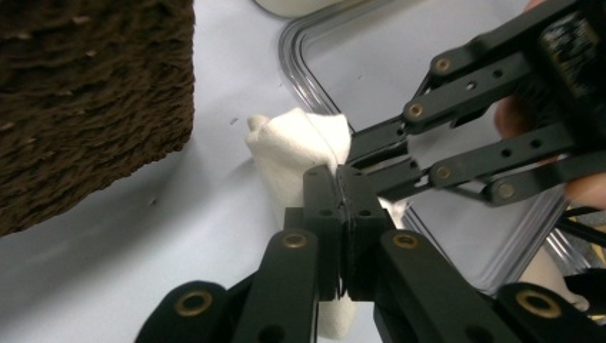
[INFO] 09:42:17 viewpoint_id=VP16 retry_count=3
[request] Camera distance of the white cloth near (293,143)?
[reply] 0.104 m or so.
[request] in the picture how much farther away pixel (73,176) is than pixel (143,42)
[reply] 0.033 m behind.
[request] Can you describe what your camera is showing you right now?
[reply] Black gripper fingers reach in from the bottom over a pale surface, and a second black jointed gripper comes in from the right with part of a hand behind it. An off-white cloth is between them, next to a clear plastic container. A dark brown, woven-looking object fills the upper left.
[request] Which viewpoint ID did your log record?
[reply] VP16
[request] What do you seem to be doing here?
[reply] Handling an off-white cloth with two grippers
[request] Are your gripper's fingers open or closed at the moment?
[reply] The fingers at the bottom of the view are brought together, closed at their tips.
